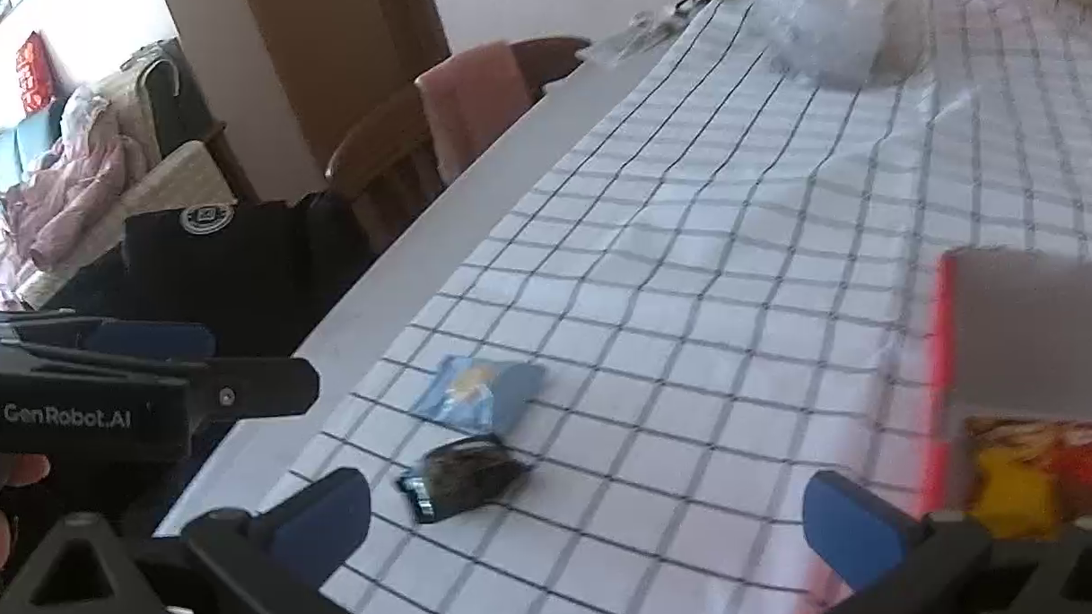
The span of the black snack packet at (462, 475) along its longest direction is 6.6 cm.
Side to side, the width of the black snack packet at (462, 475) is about 4.0 cm.
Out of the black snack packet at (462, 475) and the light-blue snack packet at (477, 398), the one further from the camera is the light-blue snack packet.
